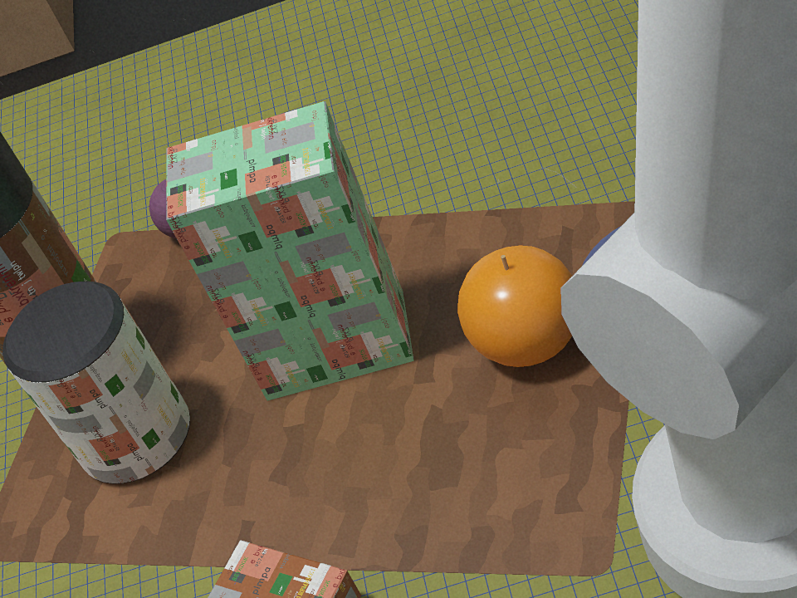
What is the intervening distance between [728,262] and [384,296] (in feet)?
1.052

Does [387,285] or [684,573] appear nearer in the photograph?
[684,573]

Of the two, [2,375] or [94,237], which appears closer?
[2,375]

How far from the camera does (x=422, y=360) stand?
86.3 centimetres

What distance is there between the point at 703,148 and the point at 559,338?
0.334 meters

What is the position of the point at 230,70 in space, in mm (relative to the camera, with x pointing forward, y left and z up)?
(1117, 132, 180)

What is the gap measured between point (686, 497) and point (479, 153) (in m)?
0.352

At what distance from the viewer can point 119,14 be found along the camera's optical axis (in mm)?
2435

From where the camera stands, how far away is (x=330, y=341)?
33.18 inches

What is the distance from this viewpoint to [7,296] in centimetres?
83.5

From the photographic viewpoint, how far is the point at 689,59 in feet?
1.476

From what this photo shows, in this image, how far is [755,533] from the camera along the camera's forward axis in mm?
676

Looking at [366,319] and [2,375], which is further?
[2,375]

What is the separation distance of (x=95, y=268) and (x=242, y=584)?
32.9 cm

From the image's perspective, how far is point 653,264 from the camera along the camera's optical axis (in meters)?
0.552

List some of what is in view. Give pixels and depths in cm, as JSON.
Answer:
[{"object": "can", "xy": [97, 381], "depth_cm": 79.5}]

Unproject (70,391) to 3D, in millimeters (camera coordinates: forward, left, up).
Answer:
(793, 183, -52)

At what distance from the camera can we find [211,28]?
116.3 cm
